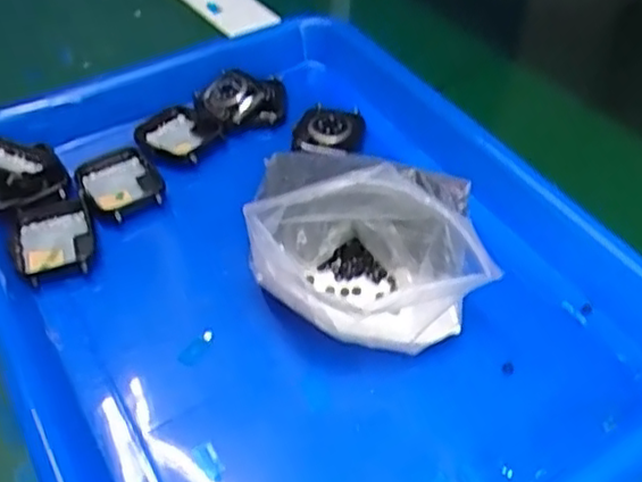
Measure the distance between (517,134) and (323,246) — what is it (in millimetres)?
1646

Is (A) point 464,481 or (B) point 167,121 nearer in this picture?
(A) point 464,481

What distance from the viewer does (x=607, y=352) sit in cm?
29.7

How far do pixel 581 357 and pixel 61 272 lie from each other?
23.9 centimetres

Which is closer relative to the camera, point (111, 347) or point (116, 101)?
point (111, 347)

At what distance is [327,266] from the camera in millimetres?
334

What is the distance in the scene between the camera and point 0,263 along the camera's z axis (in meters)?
0.344

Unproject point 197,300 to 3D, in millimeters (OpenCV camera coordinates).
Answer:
(-57, 28, 331)

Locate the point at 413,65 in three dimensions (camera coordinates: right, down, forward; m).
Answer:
(0.182, -0.346, 1.387)

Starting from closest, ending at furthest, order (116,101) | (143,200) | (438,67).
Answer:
(143,200) < (116,101) < (438,67)

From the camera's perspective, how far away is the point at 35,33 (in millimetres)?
522

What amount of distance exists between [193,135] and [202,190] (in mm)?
46

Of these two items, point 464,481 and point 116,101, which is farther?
point 116,101

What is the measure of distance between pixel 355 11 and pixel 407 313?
952 mm

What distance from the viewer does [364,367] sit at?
0.956 ft

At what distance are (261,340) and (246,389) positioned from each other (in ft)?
0.077

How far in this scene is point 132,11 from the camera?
512mm

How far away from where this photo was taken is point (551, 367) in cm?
29.3

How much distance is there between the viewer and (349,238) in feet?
1.109

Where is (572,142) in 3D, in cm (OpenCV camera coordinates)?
(71.7, -28.1, 197.8)

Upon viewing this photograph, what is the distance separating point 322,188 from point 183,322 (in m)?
0.098

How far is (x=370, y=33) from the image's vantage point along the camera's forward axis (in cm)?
119.5

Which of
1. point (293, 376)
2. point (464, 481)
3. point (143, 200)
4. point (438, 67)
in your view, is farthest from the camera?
point (438, 67)
